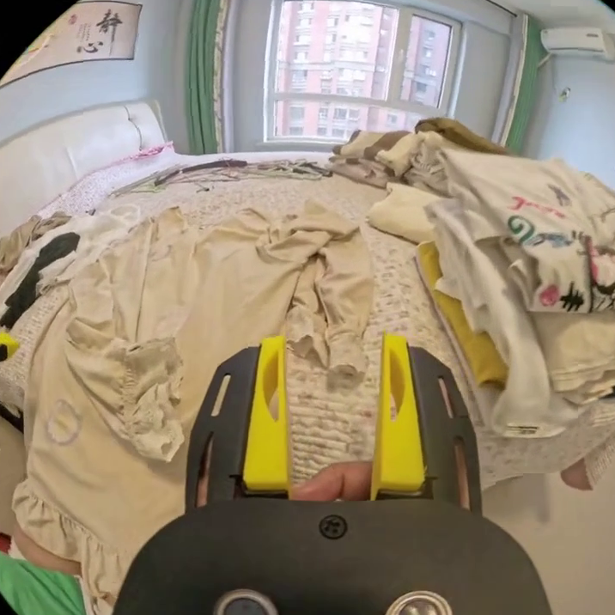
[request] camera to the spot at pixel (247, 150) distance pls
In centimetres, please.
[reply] 233.3cm.
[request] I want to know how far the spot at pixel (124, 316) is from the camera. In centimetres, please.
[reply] 31.1cm.
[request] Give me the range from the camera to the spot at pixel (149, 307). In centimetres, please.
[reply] 34.1cm.
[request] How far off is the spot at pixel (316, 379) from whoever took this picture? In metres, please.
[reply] 0.264m.
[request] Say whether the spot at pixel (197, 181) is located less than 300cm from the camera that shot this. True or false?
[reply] True.
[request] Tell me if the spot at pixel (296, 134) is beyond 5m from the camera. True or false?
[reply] False.
